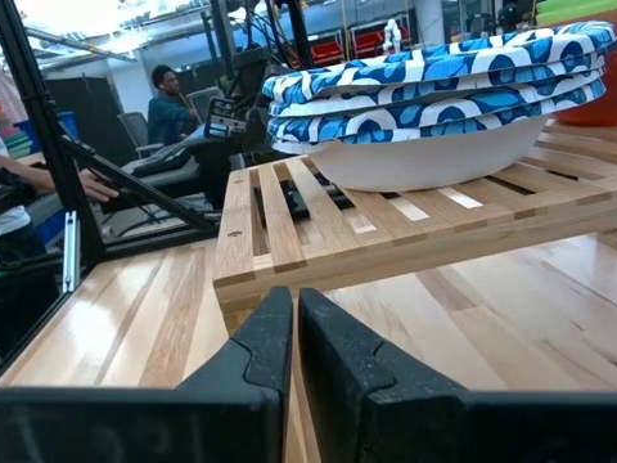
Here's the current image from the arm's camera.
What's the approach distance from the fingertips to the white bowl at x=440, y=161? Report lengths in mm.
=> Approx. 116 millimetres.
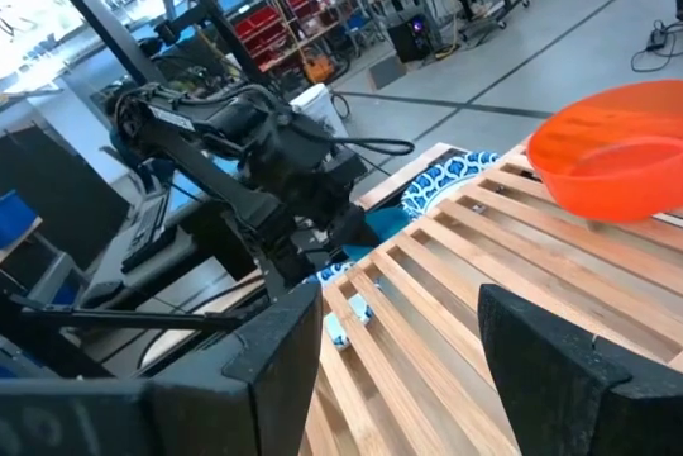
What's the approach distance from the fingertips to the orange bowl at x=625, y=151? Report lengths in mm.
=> Approx. 231 millimetres.
